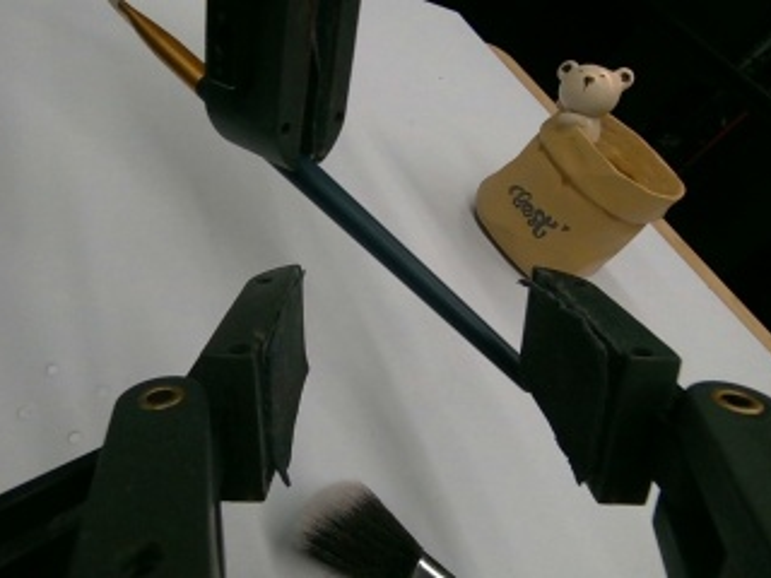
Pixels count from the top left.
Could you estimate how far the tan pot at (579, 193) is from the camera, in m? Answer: 0.257 m.
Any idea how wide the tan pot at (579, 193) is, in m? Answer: 0.070 m.
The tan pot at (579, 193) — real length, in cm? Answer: 9.8 cm.
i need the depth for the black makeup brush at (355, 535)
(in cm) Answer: 14.2 cm.
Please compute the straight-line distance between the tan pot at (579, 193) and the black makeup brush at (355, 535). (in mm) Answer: 194 mm.
